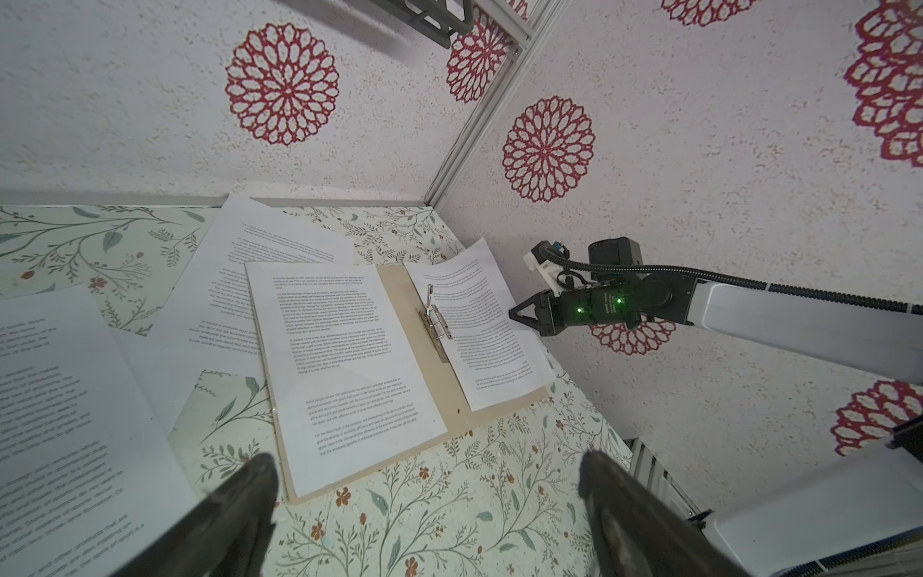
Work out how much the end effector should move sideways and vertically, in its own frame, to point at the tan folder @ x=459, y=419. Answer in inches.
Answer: 1.6 inches right, 11.5 inches down.
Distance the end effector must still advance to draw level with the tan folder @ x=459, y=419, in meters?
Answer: 0.282 meters.
